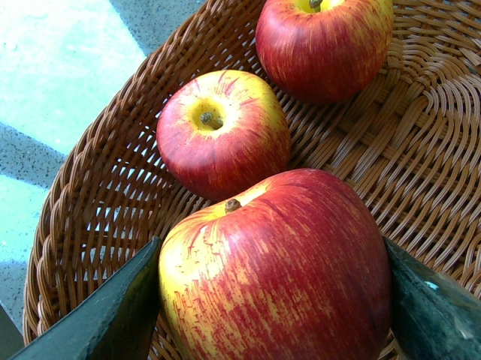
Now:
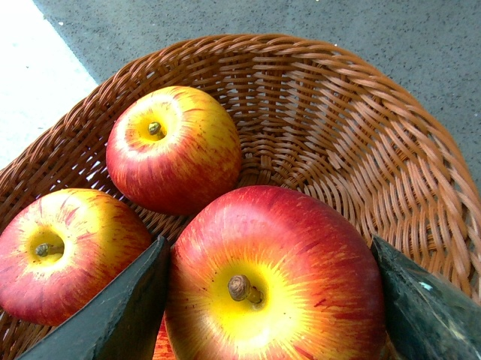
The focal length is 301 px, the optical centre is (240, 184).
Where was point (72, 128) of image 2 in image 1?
[214, 16]
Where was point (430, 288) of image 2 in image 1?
on the gripper
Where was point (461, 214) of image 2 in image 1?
out of view
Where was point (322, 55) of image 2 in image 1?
out of view
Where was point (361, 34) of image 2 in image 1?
out of view
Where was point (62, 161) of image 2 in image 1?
[199, 51]
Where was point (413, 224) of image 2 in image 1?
out of view
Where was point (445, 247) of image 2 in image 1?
out of view
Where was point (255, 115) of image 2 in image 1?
hidden
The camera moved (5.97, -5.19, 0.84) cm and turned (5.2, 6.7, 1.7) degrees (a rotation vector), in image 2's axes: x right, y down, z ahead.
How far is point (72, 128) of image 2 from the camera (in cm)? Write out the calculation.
Match in image 1: (214, 16)
Lens distortion: small
With the camera's turn undone = (214, 16) rotated by (-5.2, -6.7, -1.7) degrees = (176, 49)
Shift in x = 176 - 72 = 104 px
Pixels from centre = 176 - 240 = -64 px
Depth = (focal length * move right - pixels from centre * move ahead) / shift = (301 * 5.97 - (-64) * 0.84) / 104 = (1796.97 - (-53.76)) / 104 = 1850.73 / 104 = 17.8 cm
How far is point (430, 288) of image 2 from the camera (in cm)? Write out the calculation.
Match in image 1: it moves with the camera, so can't triangulate
Estimated depth ~ 7.2 cm
